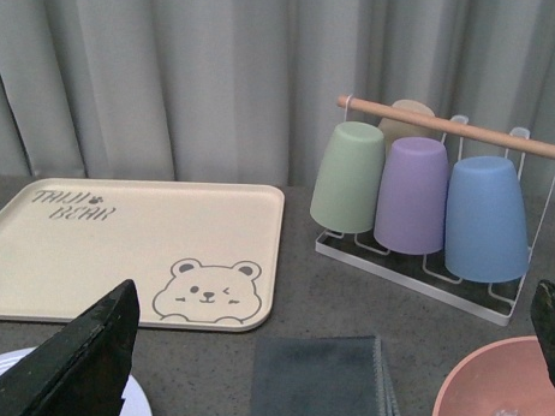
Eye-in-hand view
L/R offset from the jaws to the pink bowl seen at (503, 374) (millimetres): 153 to the right
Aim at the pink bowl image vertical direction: down
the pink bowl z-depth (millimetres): 354
